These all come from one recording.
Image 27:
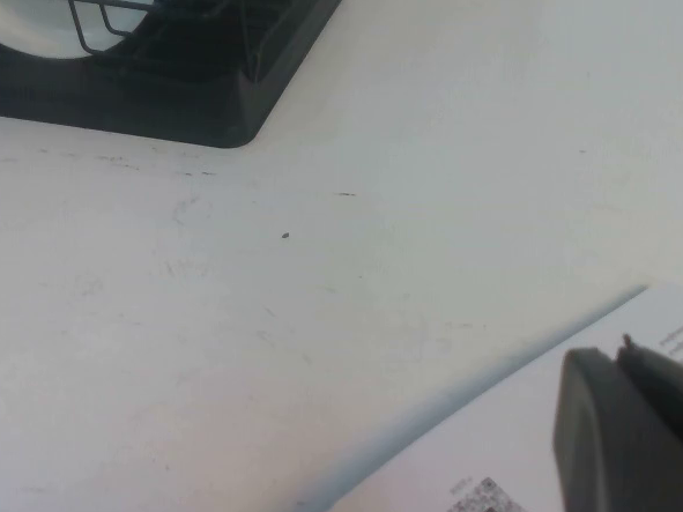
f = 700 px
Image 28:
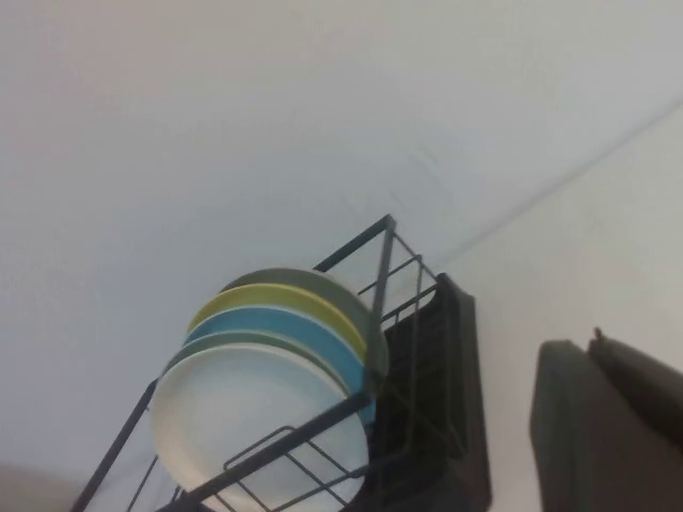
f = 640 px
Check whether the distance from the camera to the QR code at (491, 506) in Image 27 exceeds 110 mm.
yes
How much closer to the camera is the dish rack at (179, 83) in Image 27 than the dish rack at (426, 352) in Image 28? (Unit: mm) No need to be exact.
178 mm
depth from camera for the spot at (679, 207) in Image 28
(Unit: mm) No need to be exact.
~551 mm
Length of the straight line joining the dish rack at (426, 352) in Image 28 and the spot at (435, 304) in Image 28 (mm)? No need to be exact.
~66 mm
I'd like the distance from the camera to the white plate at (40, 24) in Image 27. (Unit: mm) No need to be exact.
~406 mm
